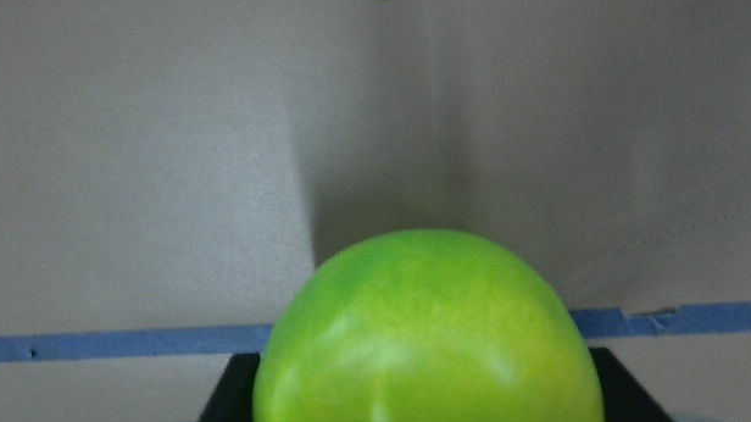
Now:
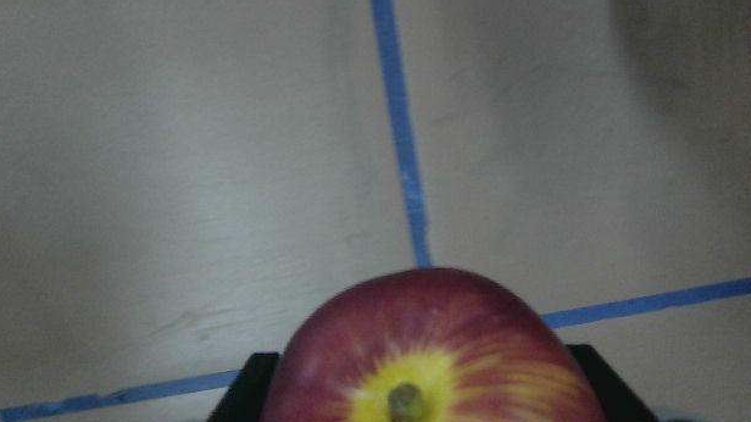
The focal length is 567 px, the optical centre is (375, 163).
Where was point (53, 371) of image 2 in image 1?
[547, 255]
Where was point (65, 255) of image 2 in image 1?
[667, 12]
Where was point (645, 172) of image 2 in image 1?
out of view
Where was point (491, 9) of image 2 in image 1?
out of view
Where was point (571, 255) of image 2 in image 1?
out of view
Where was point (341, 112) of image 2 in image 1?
out of view
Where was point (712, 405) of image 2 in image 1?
out of view
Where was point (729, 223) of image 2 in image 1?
out of view
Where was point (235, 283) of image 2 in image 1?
out of view
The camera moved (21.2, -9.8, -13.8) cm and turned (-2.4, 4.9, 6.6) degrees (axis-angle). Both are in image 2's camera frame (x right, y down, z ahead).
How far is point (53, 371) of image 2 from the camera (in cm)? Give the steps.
Match in image 1: (547, 255)
Lens distortion: small
With the camera's turn undone = (547, 255) rotated by (2.4, -4.9, -6.6) degrees = (502, 212)
Parallax in x = 502 - 53 = 449 px
Pixels from centre = 502 - 375 = 127 px
Depth = (focal length · move right - pixels from centre · move ahead) / parallax = (567 · 21.2 - 127 · (-13.8)) / 449 = (12020.4 - (-1752.6)) / 449 = 13773 / 449 = 30.7 cm
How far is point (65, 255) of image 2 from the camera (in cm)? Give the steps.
Match in image 1: (667, 12)
Lens distortion: small
With the camera's turn undone = (667, 12) rotated by (2.4, -4.9, -6.6) degrees = (592, -37)
Parallax in x = 592 - 65 = 527 px
Pixels from centre = 592 - 375 = 217 px
Depth = (focal length · move right - pixels from centre · move ahead) / parallax = (567 · 21.2 - 217 · (-13.8)) / 527 = (12020.4 - (-2994.6)) / 527 = 15015 / 527 = 28.5 cm
